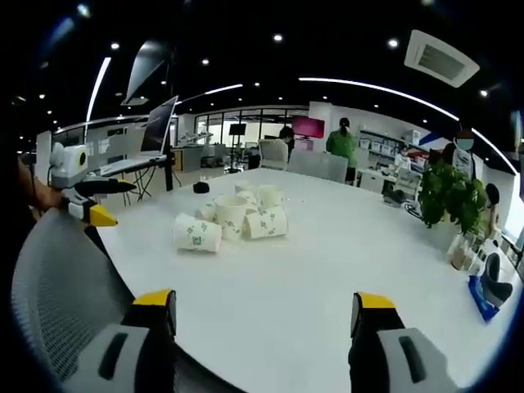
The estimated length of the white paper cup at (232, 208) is 10 cm.
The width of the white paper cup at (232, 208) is 5 cm.
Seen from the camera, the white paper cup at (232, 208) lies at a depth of 34 cm.
